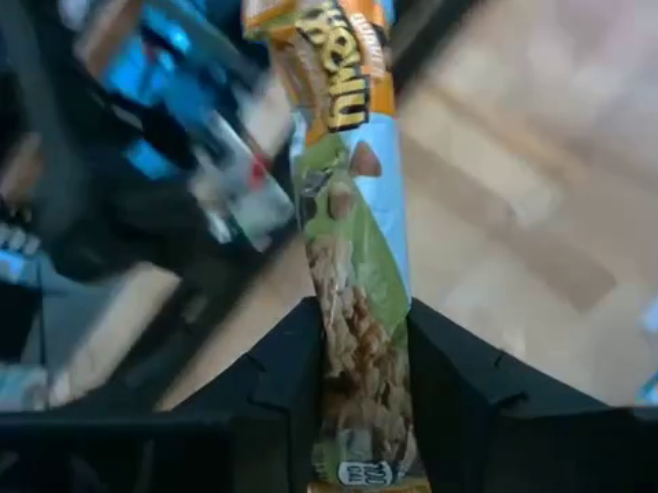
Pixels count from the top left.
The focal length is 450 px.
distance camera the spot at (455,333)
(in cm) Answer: 8.3
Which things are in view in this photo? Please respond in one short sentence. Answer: A wrapped snack bar, black gripper fingers, a light brown surface and some blurred background objects are in view.
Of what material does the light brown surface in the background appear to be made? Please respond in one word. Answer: Wood
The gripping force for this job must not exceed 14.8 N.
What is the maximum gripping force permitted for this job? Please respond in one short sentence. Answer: The maximum permitted gripping force is 14.8 N.
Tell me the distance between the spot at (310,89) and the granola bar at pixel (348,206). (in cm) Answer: 2.5
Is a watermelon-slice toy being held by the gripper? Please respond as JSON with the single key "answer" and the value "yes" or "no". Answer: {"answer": "no"}
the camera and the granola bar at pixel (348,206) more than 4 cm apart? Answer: Yep
